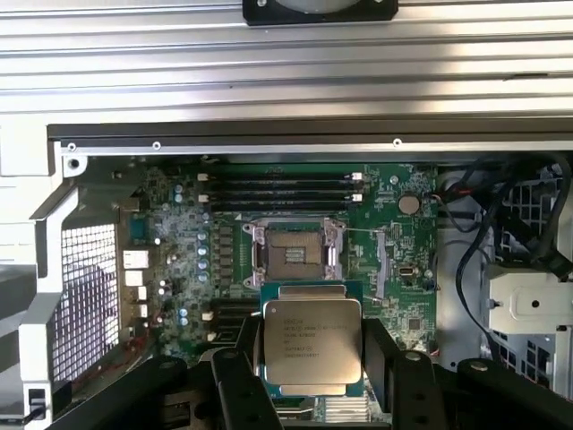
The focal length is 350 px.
Locate the cpu with one point.
(x=311, y=345)
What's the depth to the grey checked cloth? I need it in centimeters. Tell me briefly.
There isn't a grey checked cloth in this view.
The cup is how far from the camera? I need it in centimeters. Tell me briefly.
The camera can't see the cup from here.
